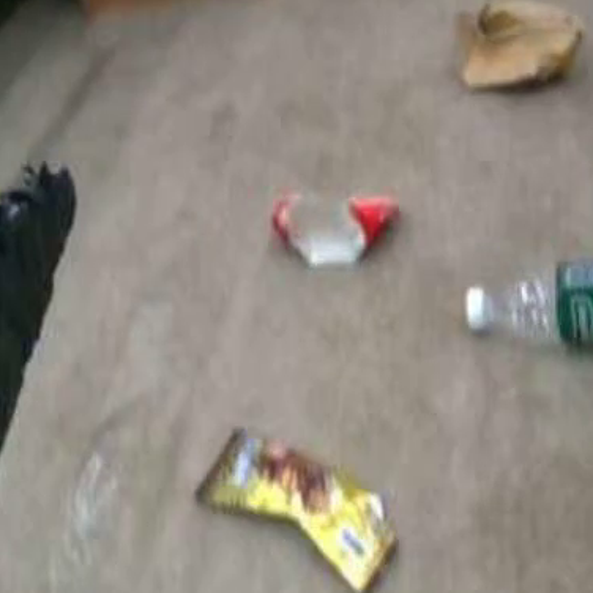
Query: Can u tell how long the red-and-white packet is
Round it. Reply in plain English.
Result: Best guess, 14 centimeters.
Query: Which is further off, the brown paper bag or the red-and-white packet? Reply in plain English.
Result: It's the brown paper bag.
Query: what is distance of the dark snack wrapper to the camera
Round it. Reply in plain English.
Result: The depth is 70 centimeters.
